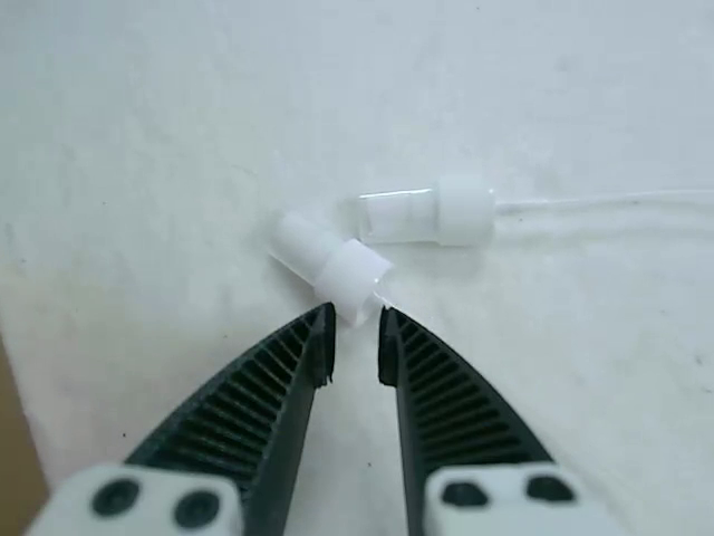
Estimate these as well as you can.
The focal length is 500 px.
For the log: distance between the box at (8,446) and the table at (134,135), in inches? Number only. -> 4.6
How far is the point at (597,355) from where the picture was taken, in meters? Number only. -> 0.156
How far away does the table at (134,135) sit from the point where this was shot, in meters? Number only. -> 0.197
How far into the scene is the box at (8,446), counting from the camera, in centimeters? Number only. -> 15.8
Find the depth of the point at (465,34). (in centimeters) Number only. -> 19.6
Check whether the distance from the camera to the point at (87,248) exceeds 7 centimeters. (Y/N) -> Y
